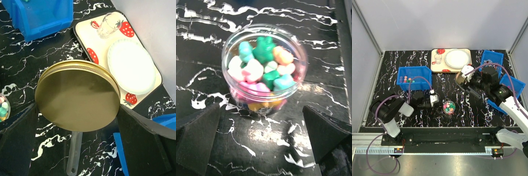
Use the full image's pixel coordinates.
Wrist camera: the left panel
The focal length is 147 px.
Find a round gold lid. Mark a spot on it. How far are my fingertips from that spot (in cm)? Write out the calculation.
Where the fingertips would meet: at (78, 107), depth: about 14.9 cm
Round gold lid: at (77, 95), depth: about 13.1 cm
Forward = object depth - fingertip depth = 13.1 - 14.9 = -1.8 cm
Right of the fingertips: about 0.0 cm
Down from the fingertips: about -1.3 cm
Total distance = sqrt(forward^2 + right^2 + down^2) = sqrt((-1.8)^2 + 0.0^2 + (-1.3)^2) = 2.2 cm
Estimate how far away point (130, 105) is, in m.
0.495
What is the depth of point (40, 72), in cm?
41.3
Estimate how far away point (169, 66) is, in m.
0.559
